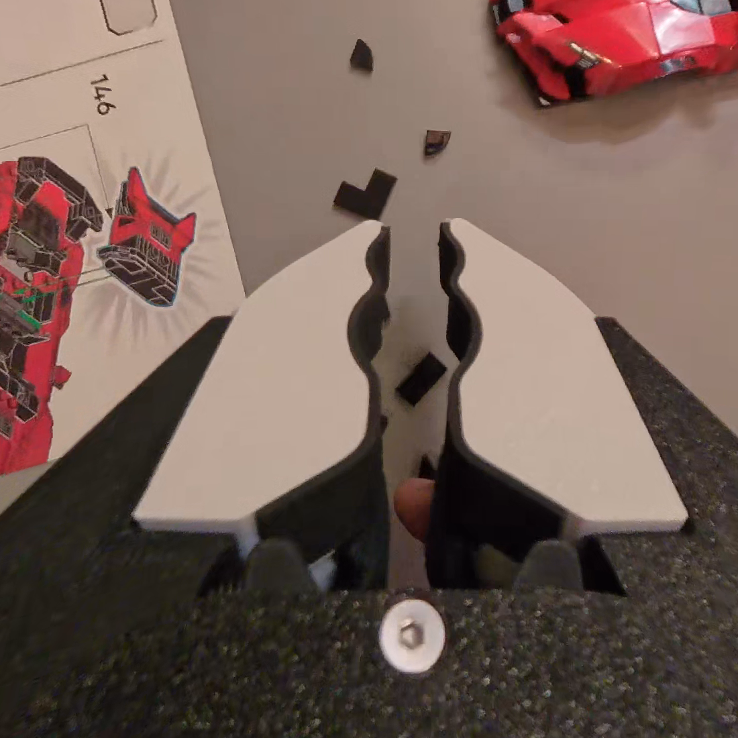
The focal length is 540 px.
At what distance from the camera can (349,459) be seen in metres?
0.07

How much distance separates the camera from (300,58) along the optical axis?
0.17 metres

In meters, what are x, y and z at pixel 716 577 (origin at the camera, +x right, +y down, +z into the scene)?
(0.038, 0.022, 0.061)

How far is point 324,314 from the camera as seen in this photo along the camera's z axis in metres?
0.10

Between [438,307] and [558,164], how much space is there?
0.06m

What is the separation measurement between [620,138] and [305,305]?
0.411ft

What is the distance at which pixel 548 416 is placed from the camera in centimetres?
7.7

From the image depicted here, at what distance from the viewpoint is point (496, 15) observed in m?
0.15

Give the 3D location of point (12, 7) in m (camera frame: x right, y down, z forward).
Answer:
(-0.118, -0.122, 0.172)

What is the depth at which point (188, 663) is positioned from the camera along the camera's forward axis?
0.184 ft

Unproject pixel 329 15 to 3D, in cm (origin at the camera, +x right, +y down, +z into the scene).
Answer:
(-1.3, -11.8, 16.1)

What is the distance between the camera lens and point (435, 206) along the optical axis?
0.547 ft

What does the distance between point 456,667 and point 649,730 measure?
16 millimetres

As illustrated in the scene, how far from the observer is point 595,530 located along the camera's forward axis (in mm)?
66

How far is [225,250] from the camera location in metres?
0.18
